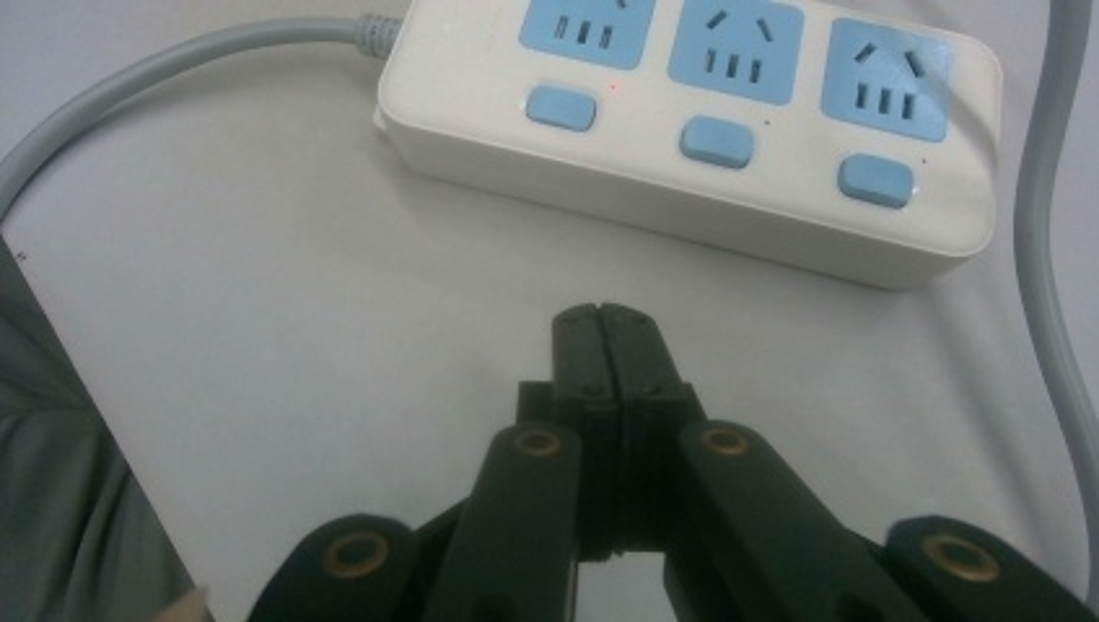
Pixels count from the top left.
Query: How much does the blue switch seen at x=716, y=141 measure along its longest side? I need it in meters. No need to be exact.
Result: 0.02m
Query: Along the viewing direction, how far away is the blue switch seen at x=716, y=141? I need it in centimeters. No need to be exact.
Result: 15cm
